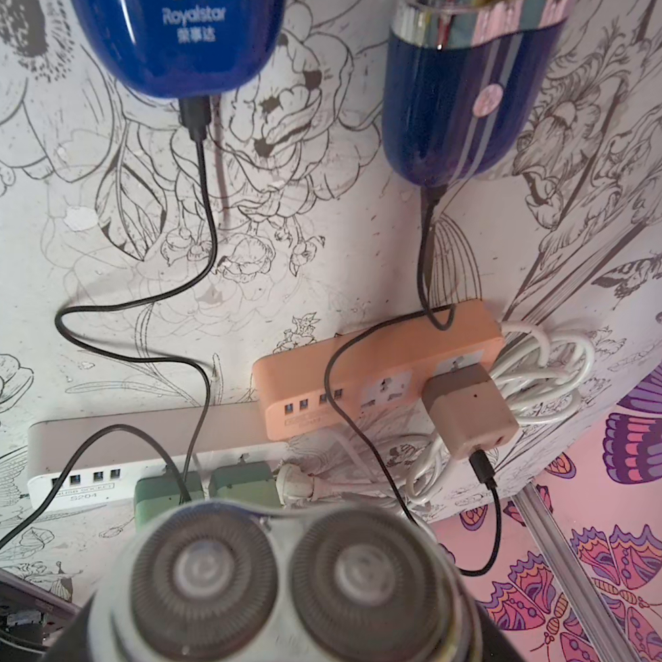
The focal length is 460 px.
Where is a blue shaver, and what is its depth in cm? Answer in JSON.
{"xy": [484, 2], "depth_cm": 12.8}
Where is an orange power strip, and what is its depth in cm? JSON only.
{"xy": [407, 352], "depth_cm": 27.9}
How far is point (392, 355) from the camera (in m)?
0.278
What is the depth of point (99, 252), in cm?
19.1
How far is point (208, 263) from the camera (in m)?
0.212
